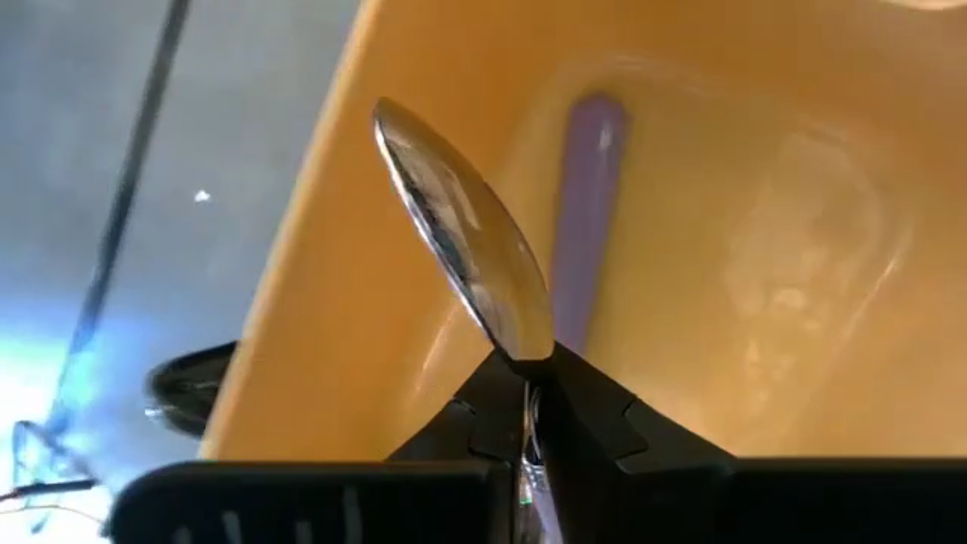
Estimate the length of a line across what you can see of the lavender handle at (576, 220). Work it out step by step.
Actual span: about 1.7 cm
Edges: (556, 217), (610, 227)
Apparent span = sqrt((610 - 556)^2 + (227 - 217)^2) = 55 px
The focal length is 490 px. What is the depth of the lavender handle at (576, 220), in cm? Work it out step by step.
Distance from the camera = focal length * actual span / apparent span = 490 * 1.7 / 55 = 15.1 cm
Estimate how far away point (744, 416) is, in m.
0.146
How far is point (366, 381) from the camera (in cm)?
16.3
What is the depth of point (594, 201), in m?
0.149
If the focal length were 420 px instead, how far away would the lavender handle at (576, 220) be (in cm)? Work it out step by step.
Distance from the camera = focal length * actual span / apparent span = 420 * 1.7 / 55 = 13.0 cm
